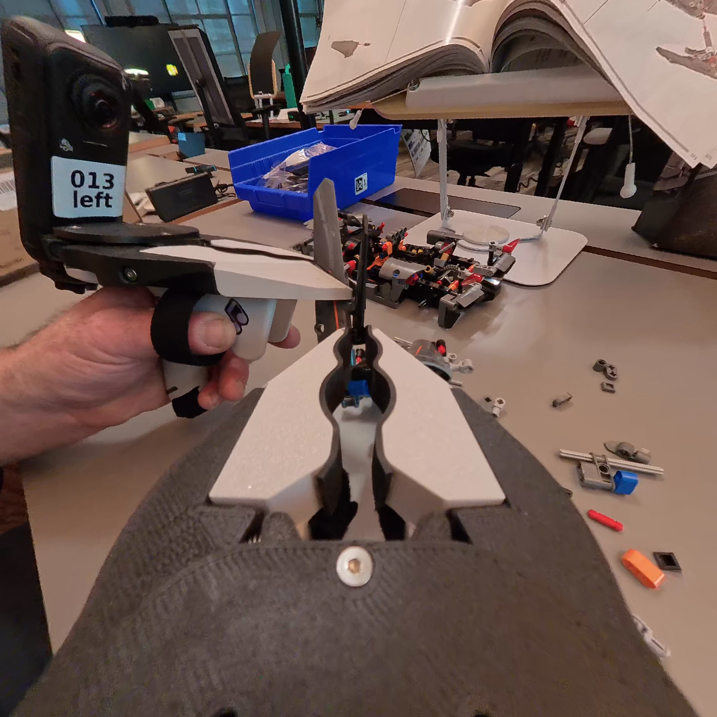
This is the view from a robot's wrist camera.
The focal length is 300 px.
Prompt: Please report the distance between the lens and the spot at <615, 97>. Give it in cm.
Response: about 25.7cm

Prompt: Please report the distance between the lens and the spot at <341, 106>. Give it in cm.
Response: about 37.8cm

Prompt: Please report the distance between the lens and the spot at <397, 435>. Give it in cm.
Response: about 7.9cm

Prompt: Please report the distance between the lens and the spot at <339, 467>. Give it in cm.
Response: about 7.8cm

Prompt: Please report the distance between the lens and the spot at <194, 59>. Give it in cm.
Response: about 125.4cm

